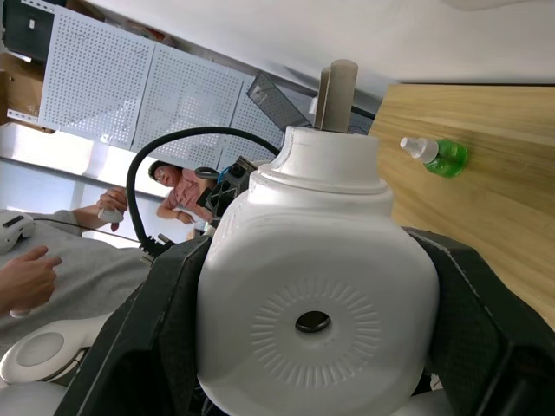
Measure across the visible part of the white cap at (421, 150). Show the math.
True span ≈ 4.0 cm
Edges: (403, 149), (437, 151)
Apparent span = √((437 − 403)² + (151 − 149)²) = 34 px
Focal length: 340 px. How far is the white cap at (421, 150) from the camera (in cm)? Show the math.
Distance from the camera = focal length × true span / apparent span = 340 × 4.0 / 34 = 40.0 cm
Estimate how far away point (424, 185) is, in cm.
47.3
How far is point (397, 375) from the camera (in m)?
0.079
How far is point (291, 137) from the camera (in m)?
0.079
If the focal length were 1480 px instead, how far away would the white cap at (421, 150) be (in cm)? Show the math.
Distance from the camera = focal length × true span / apparent span = 1480 × 4.0 / 34 = 174.1 cm
